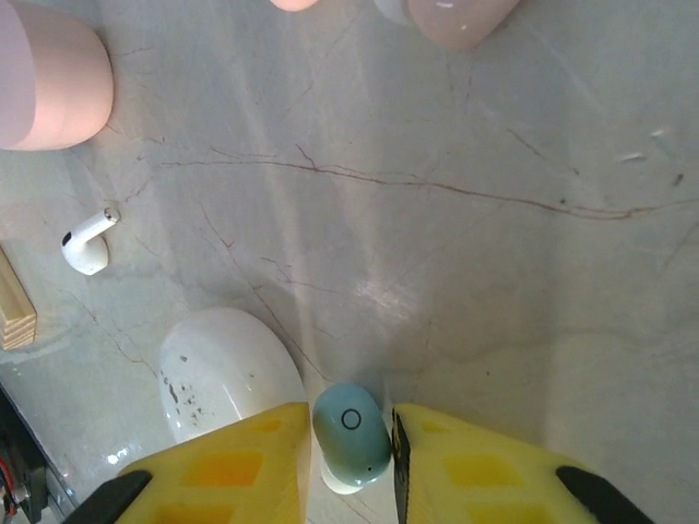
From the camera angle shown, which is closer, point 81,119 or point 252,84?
point 252,84

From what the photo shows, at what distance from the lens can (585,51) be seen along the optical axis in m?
0.06

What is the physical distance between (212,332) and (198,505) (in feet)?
0.17

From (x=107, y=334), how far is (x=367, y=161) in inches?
6.06

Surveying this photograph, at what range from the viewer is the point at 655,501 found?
0.07 m

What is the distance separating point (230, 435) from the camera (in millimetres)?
75

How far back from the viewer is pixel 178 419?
11.5cm

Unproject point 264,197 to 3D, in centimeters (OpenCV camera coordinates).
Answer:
(-2.0, -1.7, 10.7)

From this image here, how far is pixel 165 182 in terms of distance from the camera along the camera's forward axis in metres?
0.13

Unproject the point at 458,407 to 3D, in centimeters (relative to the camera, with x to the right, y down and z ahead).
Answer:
(2.3, 2.9, 8.6)

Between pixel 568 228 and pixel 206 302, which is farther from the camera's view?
pixel 206 302

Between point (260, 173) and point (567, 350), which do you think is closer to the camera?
point (567, 350)

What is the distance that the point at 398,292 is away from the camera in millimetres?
89

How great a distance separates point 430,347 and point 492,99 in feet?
0.15

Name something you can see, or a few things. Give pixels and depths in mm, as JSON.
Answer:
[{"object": "closed white case", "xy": [224, 377], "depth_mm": 102}, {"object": "white earbud", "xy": [87, 242], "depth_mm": 160}, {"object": "marble table", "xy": [492, 251], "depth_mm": 75}, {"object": "light blue earbud", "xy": [351, 439], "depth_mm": 88}, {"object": "pink case", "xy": [49, 76], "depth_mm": 122}]

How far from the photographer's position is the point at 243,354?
102 mm

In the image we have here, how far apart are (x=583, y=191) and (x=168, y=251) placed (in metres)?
0.12

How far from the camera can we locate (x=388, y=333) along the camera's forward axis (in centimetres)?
9.2
